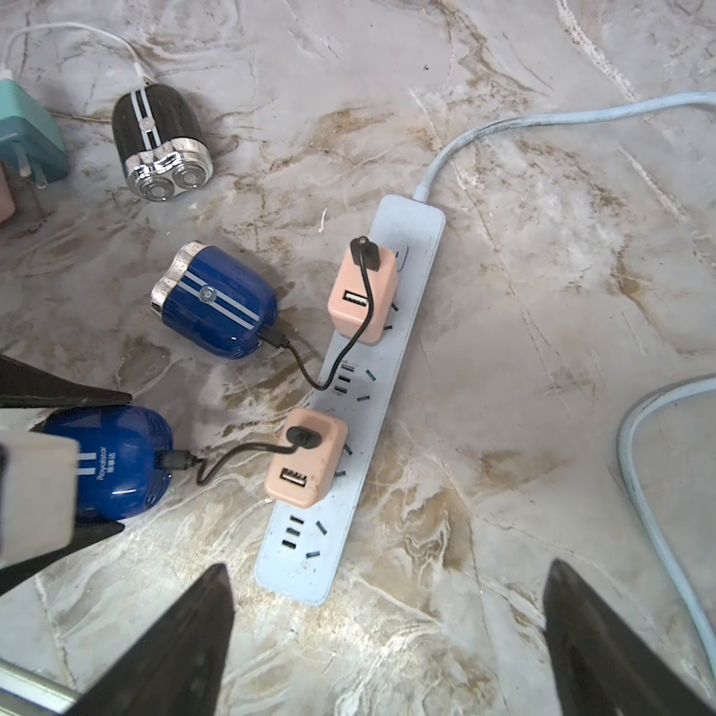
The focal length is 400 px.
Which direction should the black shaver at column 160, row 145 be nudged, left or right, to bring it sideways toward the teal adapter at column 24, row 139 in the picture?
left
Is it wrong to say the black shaver at column 160, row 145 isn't to the right of the teal adapter at column 24, row 139?
yes
